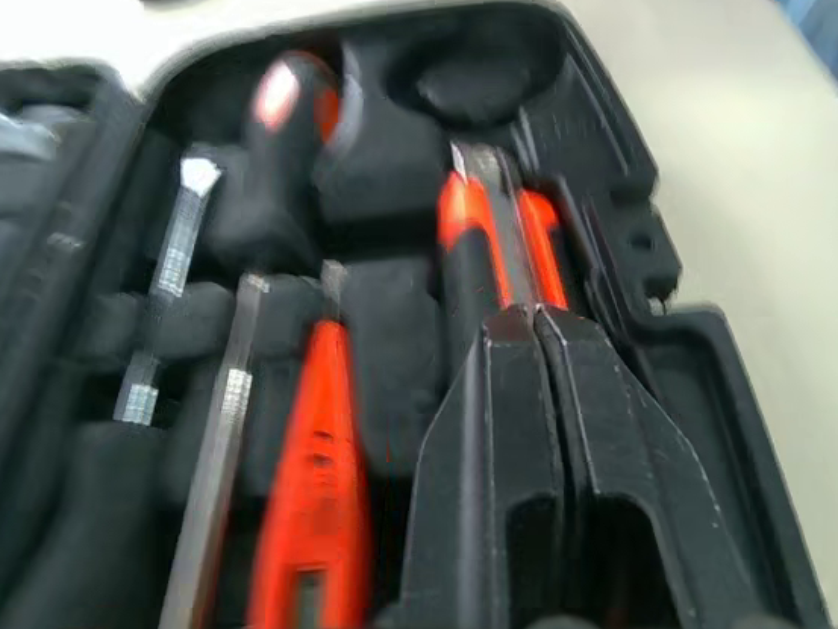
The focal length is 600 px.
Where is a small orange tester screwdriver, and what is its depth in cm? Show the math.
Location: (308, 488)
Opposite edges: (275, 486), (369, 499)
Size in pixels = sqrt((369 - 275)^2 + (499 - 486)^2) = 95 px
Actual size: about 1.7 cm
Distance = focal length * actual size / size in pixels = 600 * 1.7 / 95 = 10.7 cm
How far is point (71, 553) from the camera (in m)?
0.103
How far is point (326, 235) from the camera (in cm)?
15.4
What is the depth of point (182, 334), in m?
0.127
